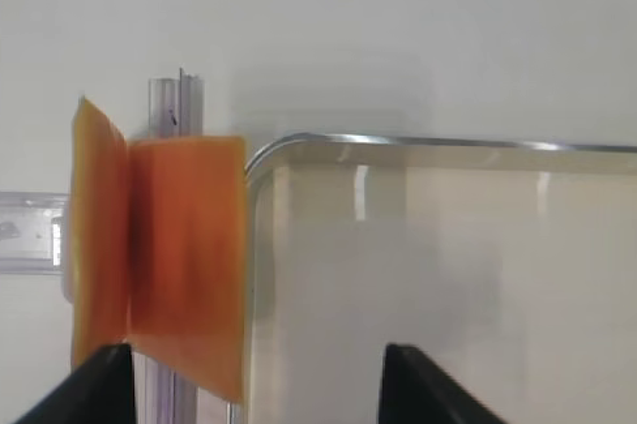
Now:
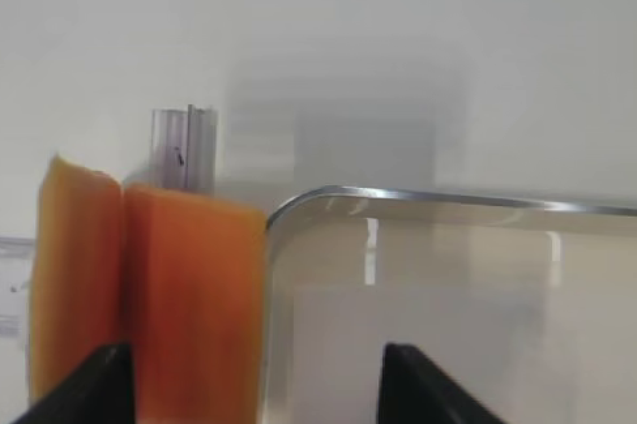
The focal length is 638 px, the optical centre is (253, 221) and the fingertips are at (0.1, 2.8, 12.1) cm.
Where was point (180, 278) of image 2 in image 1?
[177, 214]
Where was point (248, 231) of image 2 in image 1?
[233, 157]
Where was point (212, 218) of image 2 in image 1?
[201, 153]
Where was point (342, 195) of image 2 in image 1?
[320, 140]
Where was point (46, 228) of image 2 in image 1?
[79, 159]
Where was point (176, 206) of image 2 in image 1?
[172, 150]
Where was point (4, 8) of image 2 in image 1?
out of view
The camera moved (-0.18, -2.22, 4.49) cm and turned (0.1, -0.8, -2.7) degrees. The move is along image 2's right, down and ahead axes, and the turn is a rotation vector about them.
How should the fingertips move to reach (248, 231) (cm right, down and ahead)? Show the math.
Match in image 1: (233, 157)
Lens distortion: small
Without the rotation = (233, 157) rotated by (-0.1, 0.8, 2.7) degrees = (245, 157)
Disparity in y = 157 - 231 = -74 px
Pixels from centre = 157 - 221 = -64 px
Depth = (focal length · move down - pixels from centre · move ahead) / disparity = (638 · (-2.22) - (-64) · 4.49) / (-74) = (-1416.36 - (-287.36)) / (-74) = -1129 / (-74) = 15.3 cm
Right of the camera = (x - centre x) · depth / focal length = (248 - 253) · 15.3 / 638 = -0.1 cm
Down from the camera = (y - centre y) · depth / focal length = (231 - 221) · 15.3 / 638 = 0.2 cm
Offset = (right, down, depth) - fingertips = (-0.1, 0.2, 15.3) - (0.1, 2.8, 12.1) = (-0.2, -2.6, 3.2) cm
Is that point where the fingertips would close? no
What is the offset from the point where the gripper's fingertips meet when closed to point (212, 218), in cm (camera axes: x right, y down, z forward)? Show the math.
Match in image 1: (201, 153)
Lens distortion: small
Without the rotation = (201, 153) rotated by (-0.1, 0.8, 2.7) degrees = (213, 152)
Disparity in y = 152 - 218 = -66 px
Pixels from centre = 152 - 221 = -69 px
Depth = (focal length · move down - pixels from centre · move ahead) / disparity = (638 · (-2.22) - (-69) · 4.49) / (-66) = (-1416.36 - (-309.81)) / (-66) = -1106.55 / (-66) = 16.8 cm
Right of the camera = (x - centre x) · depth / focal length = (212 - 253) · 16.8 / 638 = -1.1 cm
Down from the camera = (y - centre y) · depth / focal length = (218 - 221) · 16.8 / 638 = -0.1 cm
Offset = (right, down, depth) - fingertips = (-1.1, -0.1, 16.8) - (0.1, 2.8, 12.1) = (-1.2, -2.9, 4.7) cm
Is that point where the fingertips would close? no
